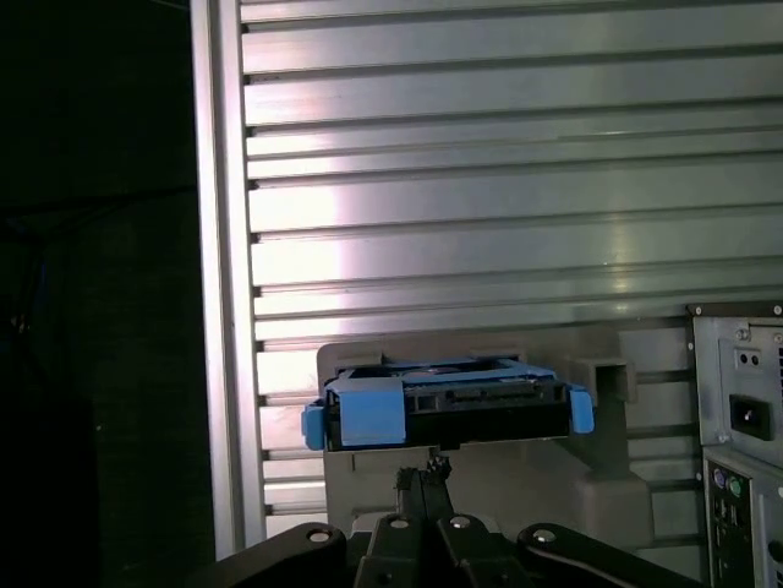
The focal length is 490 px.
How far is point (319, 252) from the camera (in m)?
0.36
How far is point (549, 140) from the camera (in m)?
0.36
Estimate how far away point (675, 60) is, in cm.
35.7
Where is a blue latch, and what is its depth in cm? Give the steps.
Position in the image: (582, 423)
Edges: (580, 387), (583, 433)
Size in the image = sqrt((583 - 580)^2 + (433 - 387)^2) = 46 px
Physical size: about 1.8 cm
Depth = focal length * physical size / size in the image = 490 * 1.8 / 46 = 19.2 cm
